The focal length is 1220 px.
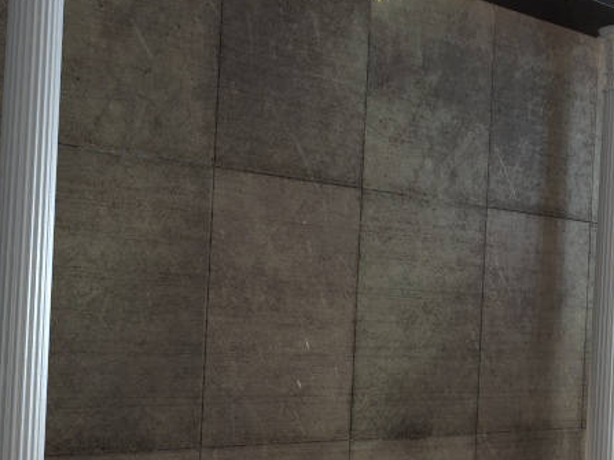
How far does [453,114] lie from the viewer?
17.2 feet

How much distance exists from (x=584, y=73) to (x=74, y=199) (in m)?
2.82

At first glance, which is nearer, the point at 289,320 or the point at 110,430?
the point at 110,430

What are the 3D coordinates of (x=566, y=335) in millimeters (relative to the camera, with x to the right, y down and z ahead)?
(1239, 504, 5721)

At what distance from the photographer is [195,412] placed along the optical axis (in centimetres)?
434

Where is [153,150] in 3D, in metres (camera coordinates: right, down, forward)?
(-0.52, -0.27, 4.26)

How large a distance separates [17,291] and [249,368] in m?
1.14

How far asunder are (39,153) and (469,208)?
2.21 metres

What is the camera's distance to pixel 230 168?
14.6 ft

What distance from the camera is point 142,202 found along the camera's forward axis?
4.22 meters

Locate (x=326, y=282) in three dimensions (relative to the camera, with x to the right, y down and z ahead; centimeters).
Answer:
(8, 20, 475)

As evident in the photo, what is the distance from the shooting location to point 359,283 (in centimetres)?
486

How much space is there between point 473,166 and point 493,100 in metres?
0.33

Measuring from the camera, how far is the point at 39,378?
11.9 feet

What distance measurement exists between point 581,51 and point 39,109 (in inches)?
120

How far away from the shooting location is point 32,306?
3.62 meters

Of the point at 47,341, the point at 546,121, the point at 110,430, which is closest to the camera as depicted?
the point at 47,341

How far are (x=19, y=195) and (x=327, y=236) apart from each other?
1.46 metres

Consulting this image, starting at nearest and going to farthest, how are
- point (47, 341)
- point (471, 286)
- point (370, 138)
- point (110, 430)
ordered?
point (47, 341) < point (110, 430) < point (370, 138) < point (471, 286)

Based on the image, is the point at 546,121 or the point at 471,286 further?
the point at 546,121

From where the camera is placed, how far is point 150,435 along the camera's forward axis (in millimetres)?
4220

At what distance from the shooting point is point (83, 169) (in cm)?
408

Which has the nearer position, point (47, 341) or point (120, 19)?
point (47, 341)
